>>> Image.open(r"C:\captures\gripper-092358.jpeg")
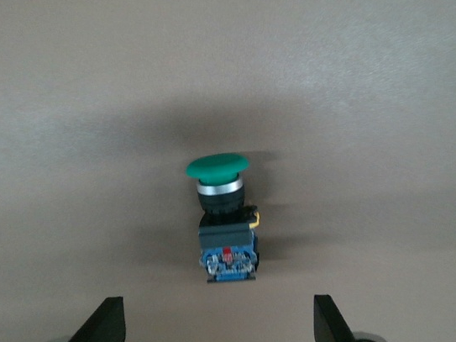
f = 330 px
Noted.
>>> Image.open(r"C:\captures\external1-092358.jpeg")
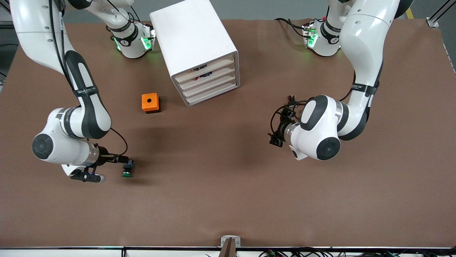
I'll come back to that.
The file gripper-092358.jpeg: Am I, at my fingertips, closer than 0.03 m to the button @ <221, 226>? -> No.
